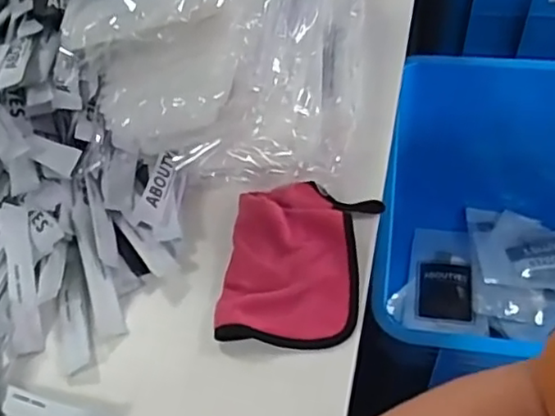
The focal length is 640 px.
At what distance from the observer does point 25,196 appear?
54.2 centimetres

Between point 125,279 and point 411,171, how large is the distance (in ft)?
1.908

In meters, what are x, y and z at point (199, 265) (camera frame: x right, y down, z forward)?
(-0.067, 0.050, 0.558)

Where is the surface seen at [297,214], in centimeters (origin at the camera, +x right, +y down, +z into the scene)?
(1.8, 0.5, 55.3)

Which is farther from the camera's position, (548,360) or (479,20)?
(479,20)

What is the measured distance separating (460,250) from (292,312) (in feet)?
1.906

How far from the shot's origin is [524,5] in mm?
1090

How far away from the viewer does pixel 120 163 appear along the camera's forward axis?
1.882 ft

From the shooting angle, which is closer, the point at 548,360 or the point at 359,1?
the point at 548,360

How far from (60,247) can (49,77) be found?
0.469 ft

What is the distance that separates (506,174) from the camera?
3.289ft

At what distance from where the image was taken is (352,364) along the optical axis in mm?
495

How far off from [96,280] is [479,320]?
61.5 centimetres

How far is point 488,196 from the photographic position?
1.045 meters

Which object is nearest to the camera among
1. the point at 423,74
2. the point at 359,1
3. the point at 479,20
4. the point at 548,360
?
the point at 548,360

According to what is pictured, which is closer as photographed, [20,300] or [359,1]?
[20,300]

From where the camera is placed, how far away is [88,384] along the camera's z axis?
19.52 inches

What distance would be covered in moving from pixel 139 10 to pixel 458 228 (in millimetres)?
726

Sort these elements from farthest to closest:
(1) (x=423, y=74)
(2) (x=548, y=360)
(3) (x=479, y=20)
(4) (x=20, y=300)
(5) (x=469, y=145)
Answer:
(3) (x=479, y=20)
(5) (x=469, y=145)
(1) (x=423, y=74)
(4) (x=20, y=300)
(2) (x=548, y=360)

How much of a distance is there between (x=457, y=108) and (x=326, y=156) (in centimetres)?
39.8

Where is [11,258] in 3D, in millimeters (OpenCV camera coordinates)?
(-218, 41, 525)

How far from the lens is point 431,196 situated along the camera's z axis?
103.6cm

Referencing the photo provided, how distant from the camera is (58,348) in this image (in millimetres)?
517
